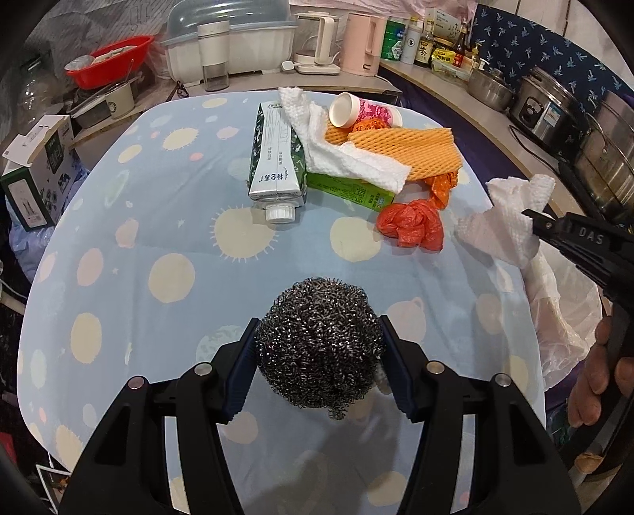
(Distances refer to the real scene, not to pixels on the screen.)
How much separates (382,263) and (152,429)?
0.700 ft

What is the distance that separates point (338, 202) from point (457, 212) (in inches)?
6.47

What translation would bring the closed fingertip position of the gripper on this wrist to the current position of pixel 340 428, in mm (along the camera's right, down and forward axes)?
(17, 89, 14)

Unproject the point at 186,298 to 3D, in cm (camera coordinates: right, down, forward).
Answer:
(-11.1, 3.5, 18.4)

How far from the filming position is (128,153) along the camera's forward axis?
285 millimetres

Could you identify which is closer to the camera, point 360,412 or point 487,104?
point 360,412

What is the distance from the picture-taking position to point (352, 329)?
0.292 ft

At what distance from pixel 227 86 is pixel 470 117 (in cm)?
63.8

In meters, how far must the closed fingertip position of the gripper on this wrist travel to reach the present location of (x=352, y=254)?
0.107

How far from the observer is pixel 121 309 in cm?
16.6

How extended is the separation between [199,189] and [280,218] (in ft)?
0.374

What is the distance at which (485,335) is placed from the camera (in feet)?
0.640

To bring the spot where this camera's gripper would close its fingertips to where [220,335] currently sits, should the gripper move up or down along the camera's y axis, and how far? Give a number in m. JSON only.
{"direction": "down", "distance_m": 0.026}

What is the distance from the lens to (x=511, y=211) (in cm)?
15.5

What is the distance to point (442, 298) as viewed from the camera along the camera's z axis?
0.211 meters

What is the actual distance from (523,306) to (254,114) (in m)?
0.495

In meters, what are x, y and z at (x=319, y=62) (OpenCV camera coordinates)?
(0.005, -0.610, 0.585)

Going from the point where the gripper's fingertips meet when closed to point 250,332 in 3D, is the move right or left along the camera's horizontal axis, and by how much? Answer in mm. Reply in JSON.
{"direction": "left", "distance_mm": 30}

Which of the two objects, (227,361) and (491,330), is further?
(491,330)

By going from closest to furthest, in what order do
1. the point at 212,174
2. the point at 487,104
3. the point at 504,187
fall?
the point at 504,187 < the point at 212,174 < the point at 487,104

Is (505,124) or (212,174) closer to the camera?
(212,174)

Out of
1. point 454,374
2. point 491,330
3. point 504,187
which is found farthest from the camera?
point 491,330

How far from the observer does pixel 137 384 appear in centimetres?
5.8

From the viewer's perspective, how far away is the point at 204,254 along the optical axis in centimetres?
20.7

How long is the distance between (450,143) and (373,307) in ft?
0.725

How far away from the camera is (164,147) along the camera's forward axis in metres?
0.293

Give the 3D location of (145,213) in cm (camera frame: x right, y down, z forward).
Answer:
(-19.6, -4.9, 22.4)
